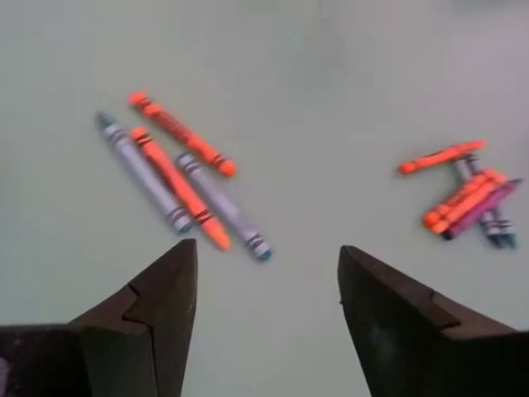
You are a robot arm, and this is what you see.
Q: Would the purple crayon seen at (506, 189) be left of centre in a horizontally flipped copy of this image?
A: yes
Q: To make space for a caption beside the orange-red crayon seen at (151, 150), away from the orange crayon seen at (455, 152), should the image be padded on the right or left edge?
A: left
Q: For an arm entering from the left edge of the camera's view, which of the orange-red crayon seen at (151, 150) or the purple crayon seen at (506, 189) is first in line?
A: the orange-red crayon
